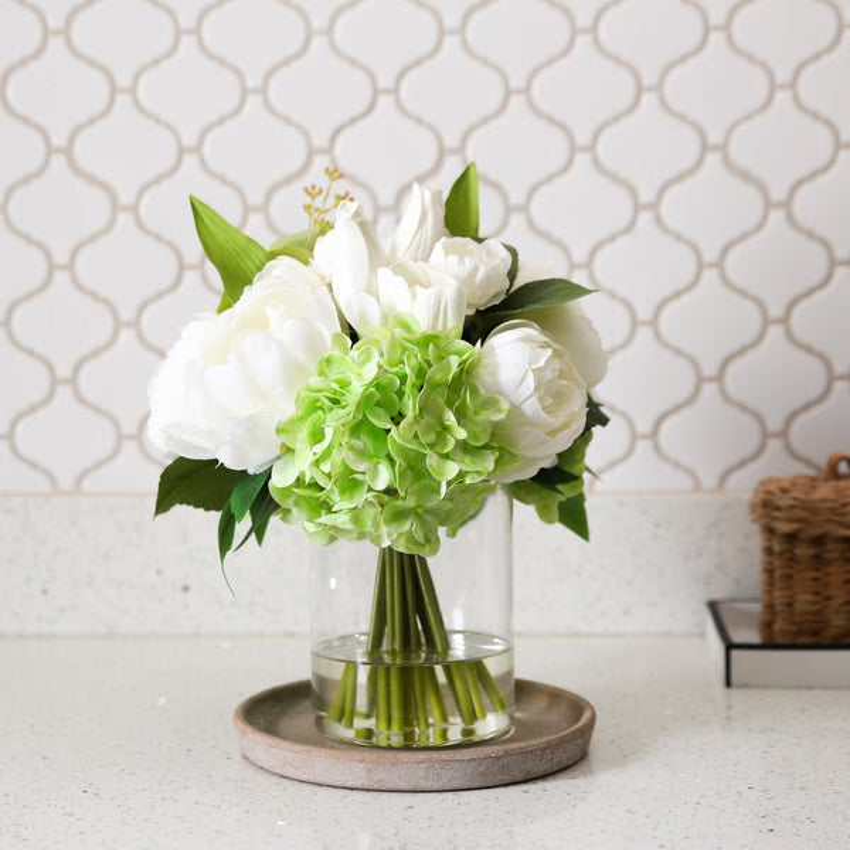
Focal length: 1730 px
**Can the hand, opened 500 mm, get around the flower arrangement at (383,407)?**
Yes.

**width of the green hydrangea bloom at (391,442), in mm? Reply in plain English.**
The width of the green hydrangea bloom at (391,442) is 129 mm.

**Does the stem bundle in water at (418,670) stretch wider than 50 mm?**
Yes.

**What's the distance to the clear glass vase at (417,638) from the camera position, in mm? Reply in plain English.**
The photo places the clear glass vase at (417,638) at a depth of 999 mm.

